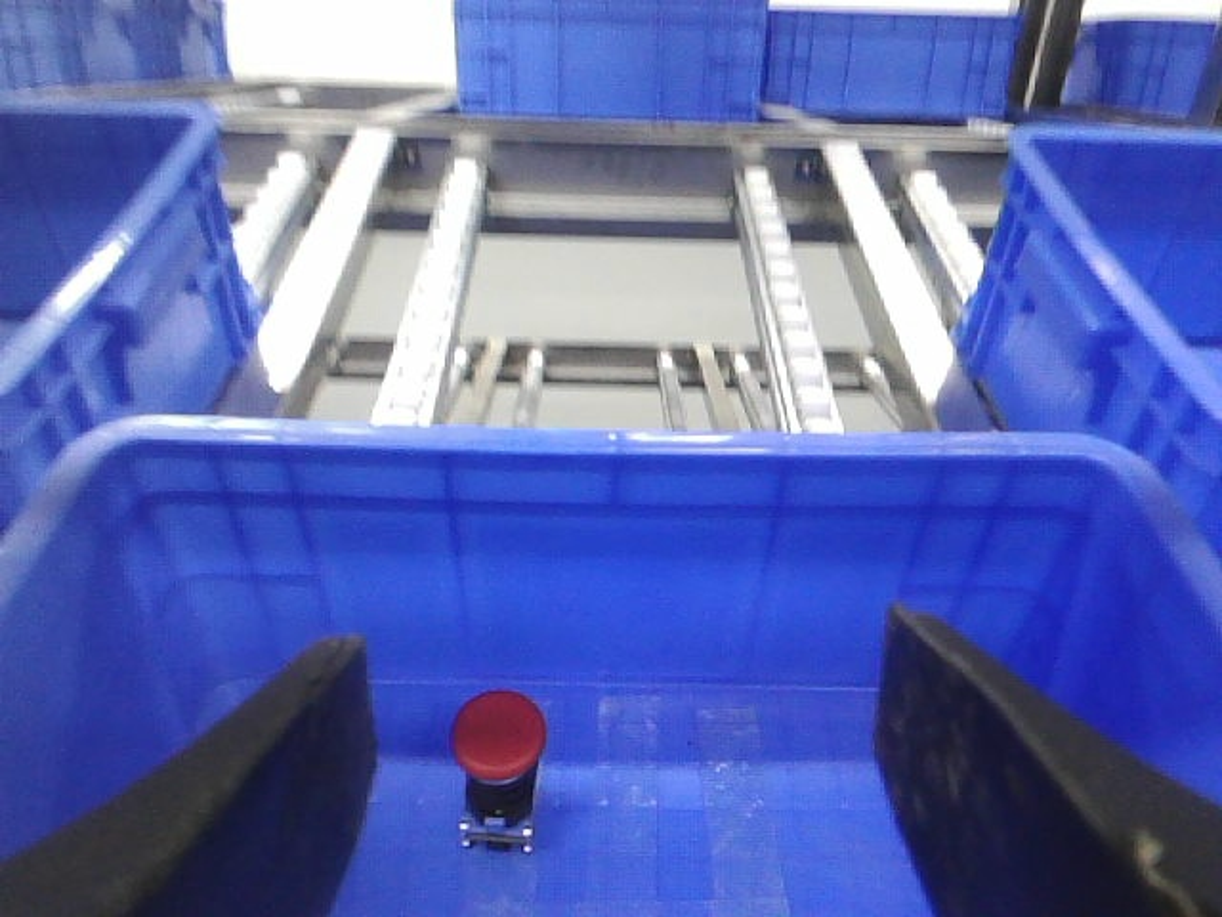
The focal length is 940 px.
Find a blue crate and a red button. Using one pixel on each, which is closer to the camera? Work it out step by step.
Blue crate: at (545, 58), depth ≈ 129.5 cm
Red button: at (499, 736), depth ≈ 37.7 cm
Depths: 37.7 < 129.5
Closer: red button
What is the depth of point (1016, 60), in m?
1.673
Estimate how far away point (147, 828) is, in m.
0.074
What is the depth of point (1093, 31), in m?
1.705
